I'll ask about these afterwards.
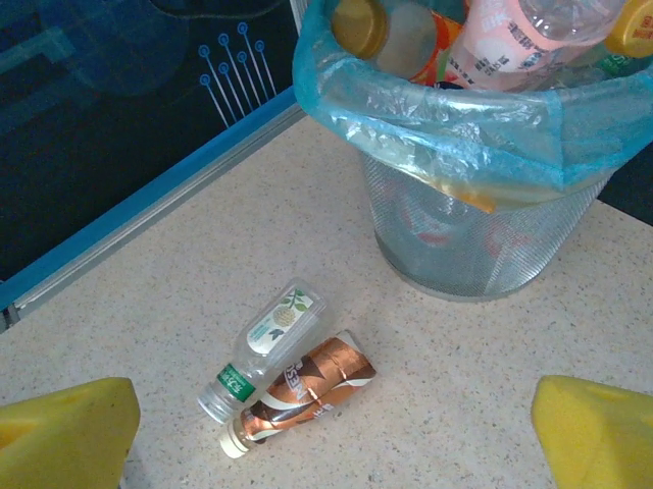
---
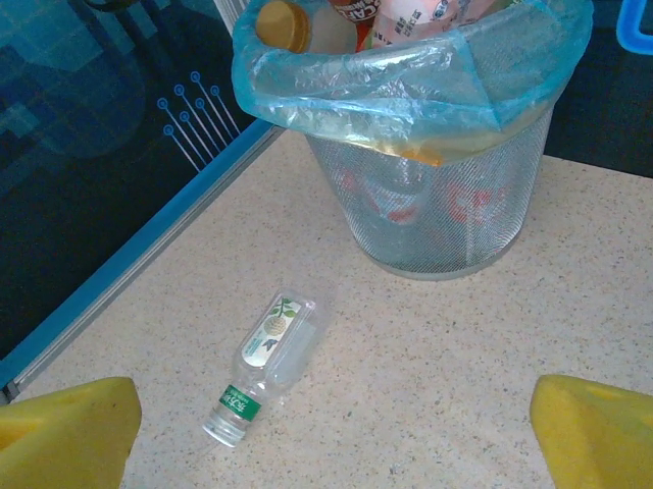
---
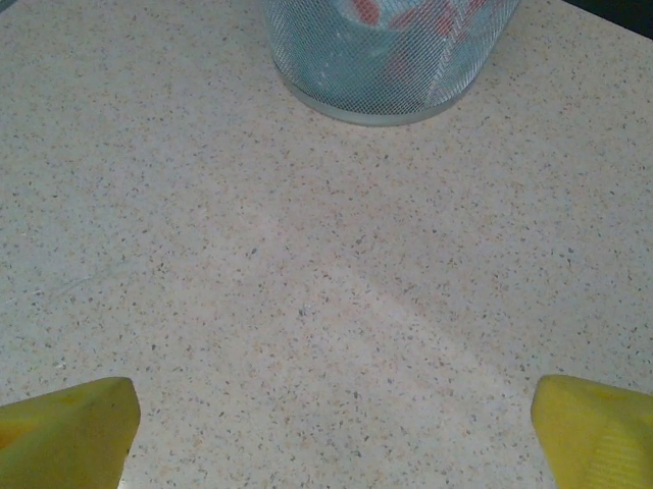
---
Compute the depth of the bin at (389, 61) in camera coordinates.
Approx. 12.2 inches.
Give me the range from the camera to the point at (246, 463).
Approx. 10.7 inches.
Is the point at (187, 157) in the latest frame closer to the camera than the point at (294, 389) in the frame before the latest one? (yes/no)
Yes.
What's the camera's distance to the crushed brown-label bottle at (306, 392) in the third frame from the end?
Approx. 14.5 inches.
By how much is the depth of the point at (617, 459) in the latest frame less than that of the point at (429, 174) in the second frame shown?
9.6 inches.
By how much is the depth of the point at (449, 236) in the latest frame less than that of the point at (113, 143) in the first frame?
10.5 inches.
